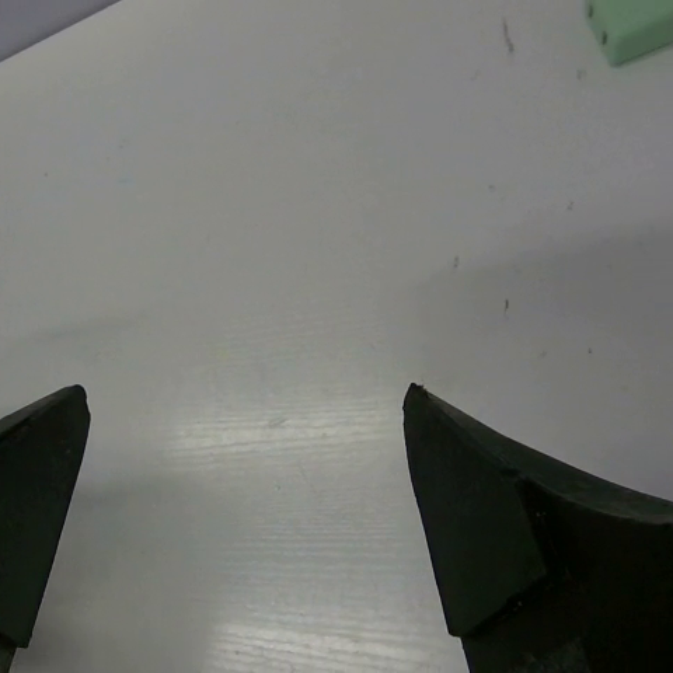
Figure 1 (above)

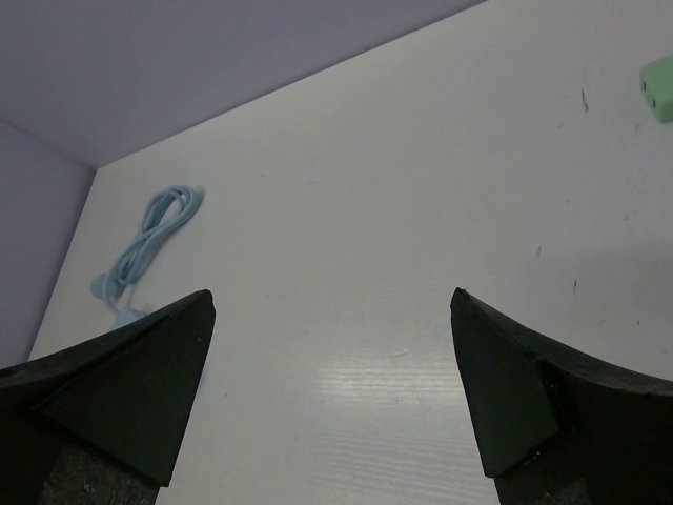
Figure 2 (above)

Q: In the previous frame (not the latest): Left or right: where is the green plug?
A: right
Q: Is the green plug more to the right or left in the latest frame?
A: right
